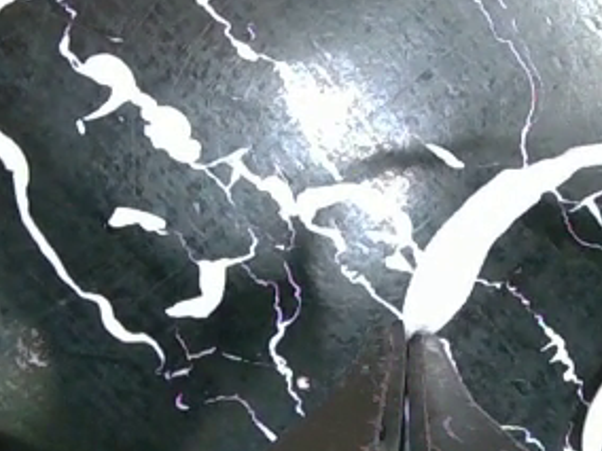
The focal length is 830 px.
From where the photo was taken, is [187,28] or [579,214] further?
[579,214]

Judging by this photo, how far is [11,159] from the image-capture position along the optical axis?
0.173m

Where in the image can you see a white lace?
[484, 221]

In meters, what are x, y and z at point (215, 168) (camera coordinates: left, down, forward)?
(0.018, -0.012, 0.181)

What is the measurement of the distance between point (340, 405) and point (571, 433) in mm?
126

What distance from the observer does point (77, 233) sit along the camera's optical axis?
0.177 metres

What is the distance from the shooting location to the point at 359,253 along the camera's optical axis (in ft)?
0.619

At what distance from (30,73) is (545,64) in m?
0.112

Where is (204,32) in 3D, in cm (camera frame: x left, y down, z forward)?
(1.9, -4.0, 17.6)

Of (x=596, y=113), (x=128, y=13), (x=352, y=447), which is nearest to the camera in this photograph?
(x=352, y=447)

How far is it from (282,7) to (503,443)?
117 millimetres

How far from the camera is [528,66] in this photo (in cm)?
19.0

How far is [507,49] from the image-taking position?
7.42 inches

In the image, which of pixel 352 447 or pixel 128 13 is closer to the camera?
pixel 352 447

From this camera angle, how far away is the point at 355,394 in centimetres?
10.5

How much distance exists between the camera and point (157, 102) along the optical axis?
0.580ft

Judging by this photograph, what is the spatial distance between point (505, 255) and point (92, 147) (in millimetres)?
96

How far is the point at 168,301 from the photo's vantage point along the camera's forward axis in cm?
18.2
